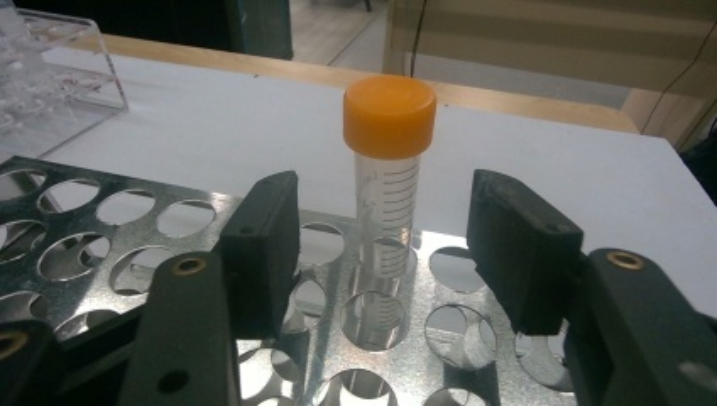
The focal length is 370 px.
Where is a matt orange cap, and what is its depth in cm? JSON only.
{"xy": [389, 115], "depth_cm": 7.5}
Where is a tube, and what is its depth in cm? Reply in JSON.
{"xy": [388, 220], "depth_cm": 9.7}
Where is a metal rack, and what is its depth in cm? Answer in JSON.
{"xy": [110, 254], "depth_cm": 11.2}
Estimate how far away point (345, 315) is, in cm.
10.1
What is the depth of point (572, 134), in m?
0.329
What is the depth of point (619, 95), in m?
2.048
